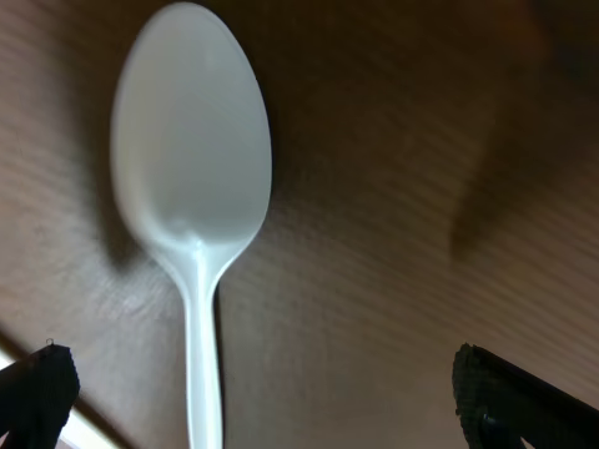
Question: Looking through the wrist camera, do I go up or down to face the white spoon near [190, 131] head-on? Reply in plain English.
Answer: Nudge it up.

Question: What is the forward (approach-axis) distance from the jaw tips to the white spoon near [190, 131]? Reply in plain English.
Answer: About 0.029 metres.

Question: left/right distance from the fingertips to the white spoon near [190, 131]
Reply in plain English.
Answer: 0.016 metres to the left, more or less.

